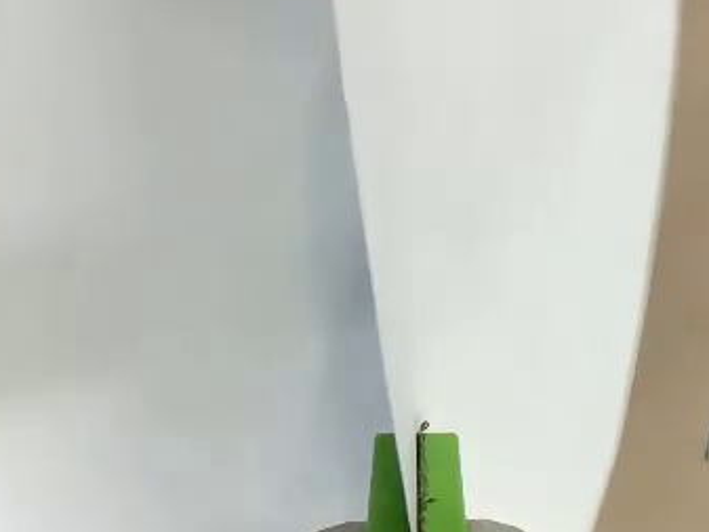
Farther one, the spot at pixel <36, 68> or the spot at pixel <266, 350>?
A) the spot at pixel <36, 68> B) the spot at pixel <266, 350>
B

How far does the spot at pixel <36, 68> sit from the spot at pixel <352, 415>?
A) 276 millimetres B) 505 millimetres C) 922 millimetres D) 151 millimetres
D

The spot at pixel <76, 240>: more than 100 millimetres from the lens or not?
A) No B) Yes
B

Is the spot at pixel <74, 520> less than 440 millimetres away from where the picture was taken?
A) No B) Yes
B

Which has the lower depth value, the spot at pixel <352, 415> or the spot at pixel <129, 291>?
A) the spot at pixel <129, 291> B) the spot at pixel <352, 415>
A

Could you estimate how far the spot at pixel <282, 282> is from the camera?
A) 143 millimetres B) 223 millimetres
B

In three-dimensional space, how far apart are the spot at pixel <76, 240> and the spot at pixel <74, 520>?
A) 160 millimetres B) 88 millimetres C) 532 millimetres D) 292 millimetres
B

